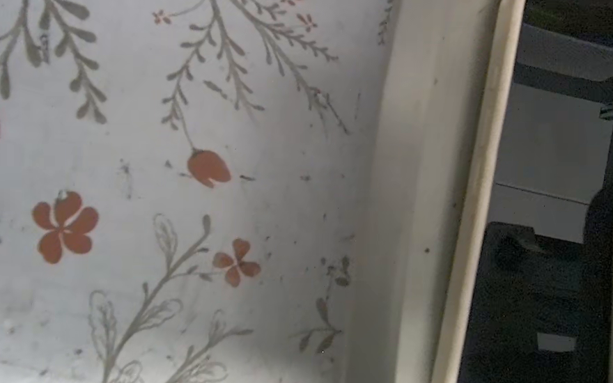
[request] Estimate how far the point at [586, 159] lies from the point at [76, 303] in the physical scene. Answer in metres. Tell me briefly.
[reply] About 0.146 m, straight-line.
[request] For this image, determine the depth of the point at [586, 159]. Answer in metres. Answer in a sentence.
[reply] The depth is 0.127 m.
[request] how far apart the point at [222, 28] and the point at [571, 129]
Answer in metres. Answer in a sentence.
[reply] It's about 0.104 m.
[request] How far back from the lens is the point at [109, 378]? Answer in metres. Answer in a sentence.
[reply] I'd say 0.132 m.
